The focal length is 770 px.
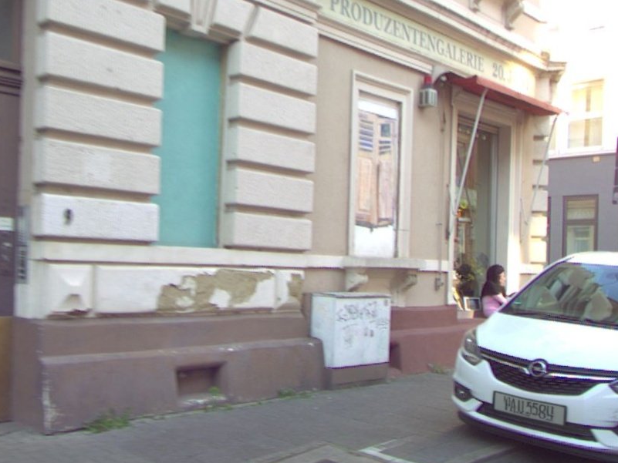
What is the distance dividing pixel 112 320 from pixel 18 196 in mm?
1280

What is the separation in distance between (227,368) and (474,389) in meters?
2.18

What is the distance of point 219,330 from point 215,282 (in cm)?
45

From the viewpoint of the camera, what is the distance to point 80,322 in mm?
6031

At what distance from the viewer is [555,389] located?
6.28 m

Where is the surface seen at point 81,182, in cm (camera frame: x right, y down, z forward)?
(-185, -40, 609)

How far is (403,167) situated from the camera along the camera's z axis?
10494 millimetres

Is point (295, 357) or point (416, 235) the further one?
point (416, 235)

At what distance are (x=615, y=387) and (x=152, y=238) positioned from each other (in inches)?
147

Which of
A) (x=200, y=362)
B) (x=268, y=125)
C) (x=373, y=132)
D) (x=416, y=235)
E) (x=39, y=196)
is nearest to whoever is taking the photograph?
(x=39, y=196)

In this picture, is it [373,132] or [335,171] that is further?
[373,132]

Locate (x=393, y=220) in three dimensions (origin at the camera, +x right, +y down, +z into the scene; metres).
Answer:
(1.06, -0.13, 10.40)

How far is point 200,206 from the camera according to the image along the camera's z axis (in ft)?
24.8

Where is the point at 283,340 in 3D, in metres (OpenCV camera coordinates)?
(-0.27, 1.09, 8.04)

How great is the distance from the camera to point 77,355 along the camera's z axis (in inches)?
233

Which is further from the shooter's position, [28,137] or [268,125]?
[268,125]

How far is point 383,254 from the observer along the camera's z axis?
9628mm

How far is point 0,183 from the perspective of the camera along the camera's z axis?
583 centimetres

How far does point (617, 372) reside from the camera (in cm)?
609

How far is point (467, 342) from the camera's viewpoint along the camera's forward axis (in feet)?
22.7

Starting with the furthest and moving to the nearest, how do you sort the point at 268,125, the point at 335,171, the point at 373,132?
the point at 373,132 > the point at 335,171 > the point at 268,125

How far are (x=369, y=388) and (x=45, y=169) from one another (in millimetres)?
4366

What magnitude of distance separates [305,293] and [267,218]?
1192mm
